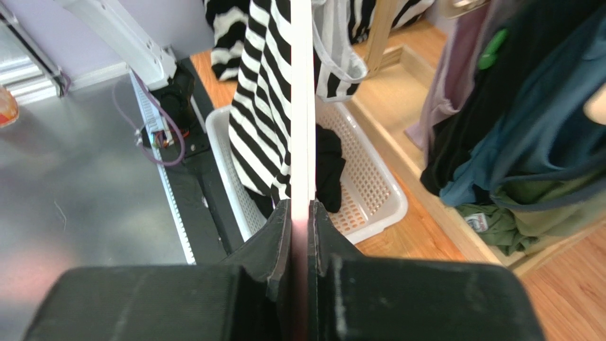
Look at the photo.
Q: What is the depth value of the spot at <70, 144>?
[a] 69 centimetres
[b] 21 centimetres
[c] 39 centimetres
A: [a] 69 centimetres
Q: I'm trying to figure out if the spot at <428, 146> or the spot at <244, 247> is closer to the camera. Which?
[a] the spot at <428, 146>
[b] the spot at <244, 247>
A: [b] the spot at <244, 247>
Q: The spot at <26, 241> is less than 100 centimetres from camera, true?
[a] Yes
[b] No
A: [a] Yes
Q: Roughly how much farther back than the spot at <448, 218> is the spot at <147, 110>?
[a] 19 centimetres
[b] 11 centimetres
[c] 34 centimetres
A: [a] 19 centimetres
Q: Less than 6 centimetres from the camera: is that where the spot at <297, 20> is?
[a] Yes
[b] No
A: [b] No
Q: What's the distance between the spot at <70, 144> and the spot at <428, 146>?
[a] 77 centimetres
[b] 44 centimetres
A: [a] 77 centimetres
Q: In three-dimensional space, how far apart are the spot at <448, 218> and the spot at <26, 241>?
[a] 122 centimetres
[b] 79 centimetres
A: [b] 79 centimetres
